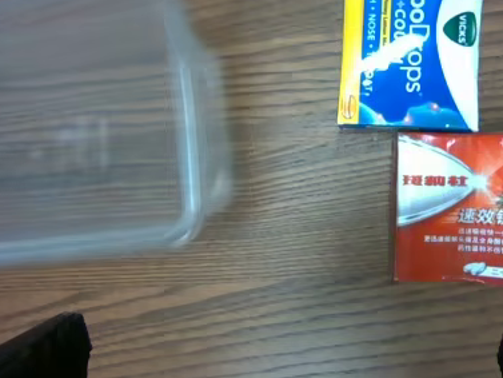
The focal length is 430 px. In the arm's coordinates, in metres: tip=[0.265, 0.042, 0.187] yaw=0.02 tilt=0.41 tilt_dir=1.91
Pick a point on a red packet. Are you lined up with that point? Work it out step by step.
Red packet: pixel (459, 171)
Where the gripper would land: (329, 219)
Gap right in the image ≈ 0.076 m
Gap up in the image ≈ 0.033 m
Image right, in the arm's axes = (cos(yaw), sin(yaw)) = (cos(0.02), sin(0.02)) = (1.000, 0.020)
Image up, in the arm's axes = (-sin(yaw), cos(yaw)) = (-0.020, 1.000)
Move = gap right × image right + gap up × image up = 0.076 × (1.000, 0.020) + 0.033 × (-0.020, 1.000) = (0.075, 0.035) m
New position = tip + move = (0.265, 0.042) + (0.075, 0.035) = (0.340, 0.077) m
Length of the move = √(0.075² + 0.035²) = 0.083 m
Lined up (within 0.02 m)? 0.083 ≥ 0.02, so no
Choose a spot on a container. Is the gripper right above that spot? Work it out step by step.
Container: pixel (47, 86)
Where the gripper would land: (329, 219)
Gap right in the image ≈ -0.211 m
Gap up in the image ≈ 0.093 m
Image right, in the arm's axes = (cos(yaw), sin(yaw)) = (cos(0.02), sin(0.02)) = (1.000, 0.020)
Image up, in the arm's axes = (-sin(yaw), cos(yaw)) = (-0.020, 1.000)
Move = gap right × image right + gap up × image up = -0.211 × (1.000, 0.020) + 0.093 × (-0.020, 1.000) = (-0.213, 0.089) m
New position = tip + move = (0.265, 0.042) + (-0.213, 0.089) = (0.052, 0.131) m
Length of the move = √((-0.213)² + 0.089²) = 0.231 m
Lined up (within 0.02 m)? 0.231 ≥ 0.02, so no
